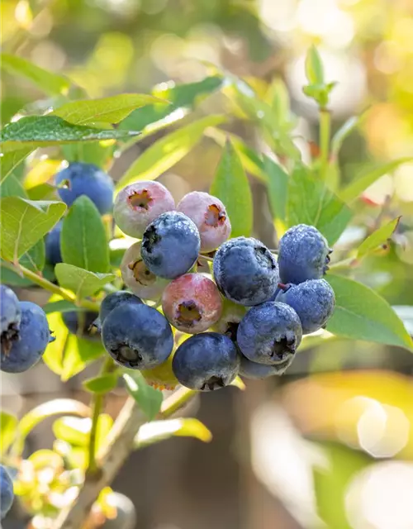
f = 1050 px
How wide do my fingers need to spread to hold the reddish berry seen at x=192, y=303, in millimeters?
roughly 13 millimetres

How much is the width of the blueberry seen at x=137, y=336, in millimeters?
The blueberry seen at x=137, y=336: about 15 millimetres.

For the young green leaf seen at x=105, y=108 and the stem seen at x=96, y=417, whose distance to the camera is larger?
The stem is further.

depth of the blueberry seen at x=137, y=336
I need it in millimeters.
Estimated at 220 millimetres.

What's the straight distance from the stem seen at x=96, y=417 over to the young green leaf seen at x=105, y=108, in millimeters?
I'd say 101 millimetres.

